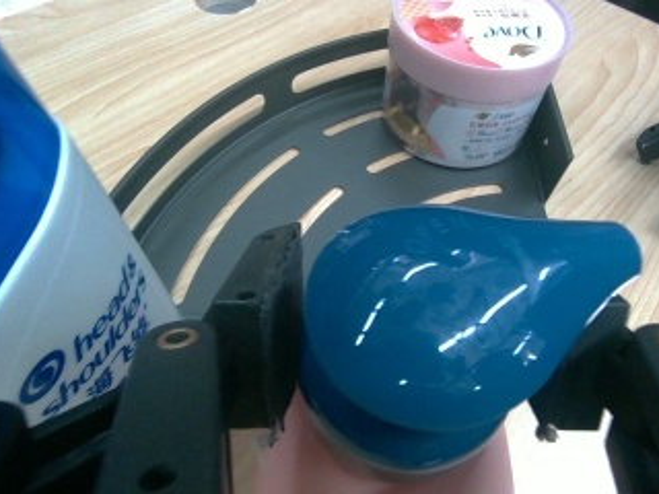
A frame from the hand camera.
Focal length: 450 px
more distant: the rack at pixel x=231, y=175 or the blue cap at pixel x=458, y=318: The rack.
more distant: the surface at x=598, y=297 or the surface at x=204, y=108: The surface at x=204, y=108.
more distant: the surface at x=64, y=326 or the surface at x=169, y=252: The surface at x=169, y=252.
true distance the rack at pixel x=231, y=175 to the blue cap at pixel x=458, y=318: 21.3 cm.
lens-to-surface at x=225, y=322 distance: 7.6 cm.
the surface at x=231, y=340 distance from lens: 7.6 cm.
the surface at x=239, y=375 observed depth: 7.8 cm.
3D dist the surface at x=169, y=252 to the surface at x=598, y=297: 20.5 cm.
